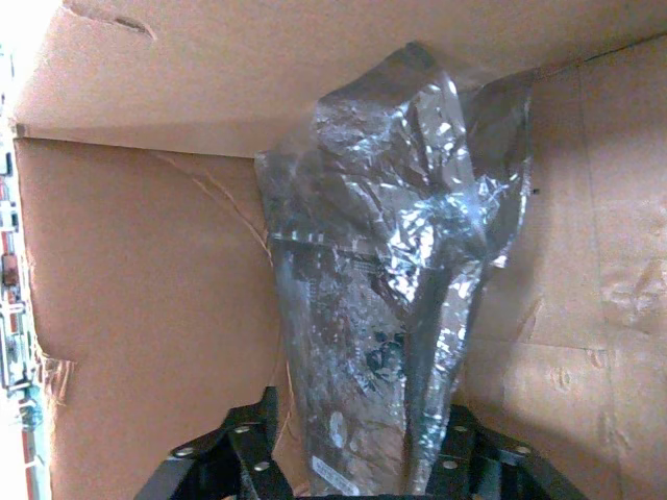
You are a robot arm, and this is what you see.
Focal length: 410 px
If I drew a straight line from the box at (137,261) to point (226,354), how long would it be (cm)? about 7.6 centimeters
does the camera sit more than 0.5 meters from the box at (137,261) no
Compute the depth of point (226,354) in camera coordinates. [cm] about 24.3 centimeters
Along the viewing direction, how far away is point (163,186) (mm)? about 220 millimeters
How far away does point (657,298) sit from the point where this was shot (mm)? about 147 millimeters
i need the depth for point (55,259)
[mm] about 184 millimeters
